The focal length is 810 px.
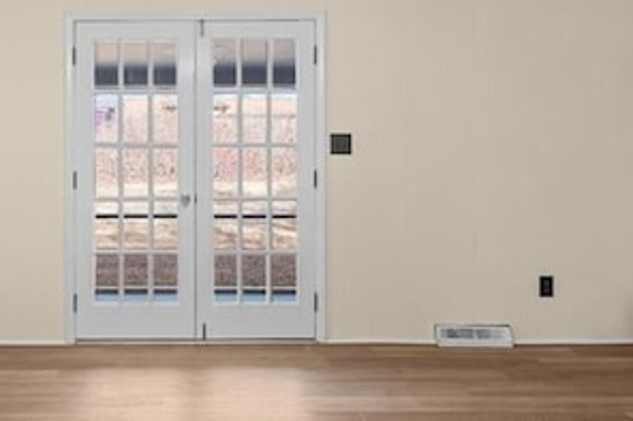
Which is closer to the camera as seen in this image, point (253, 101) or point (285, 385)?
point (285, 385)

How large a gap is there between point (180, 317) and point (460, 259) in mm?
1719

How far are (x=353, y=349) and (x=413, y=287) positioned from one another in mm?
539

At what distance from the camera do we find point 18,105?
465 cm

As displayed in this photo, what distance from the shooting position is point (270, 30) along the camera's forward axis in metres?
4.85

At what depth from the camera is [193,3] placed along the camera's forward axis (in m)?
4.75

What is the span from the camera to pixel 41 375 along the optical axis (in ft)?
13.5

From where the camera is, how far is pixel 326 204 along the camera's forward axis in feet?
16.2

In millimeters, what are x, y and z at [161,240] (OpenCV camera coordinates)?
(-939, 182, 4854)

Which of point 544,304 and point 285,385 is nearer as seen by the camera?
point 285,385

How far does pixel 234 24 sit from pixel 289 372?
2053mm

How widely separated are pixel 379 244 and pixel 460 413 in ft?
4.80

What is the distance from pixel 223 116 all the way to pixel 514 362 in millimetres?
2134

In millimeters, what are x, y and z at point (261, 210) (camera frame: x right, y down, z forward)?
(-337, -2, 4929)

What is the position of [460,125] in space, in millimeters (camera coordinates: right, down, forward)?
(848, -520, 5032)

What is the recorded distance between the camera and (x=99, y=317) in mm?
4825

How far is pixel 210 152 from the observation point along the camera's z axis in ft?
15.9

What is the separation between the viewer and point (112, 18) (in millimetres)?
4694

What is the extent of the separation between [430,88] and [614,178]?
47.9 inches

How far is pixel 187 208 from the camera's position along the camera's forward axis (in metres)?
4.85
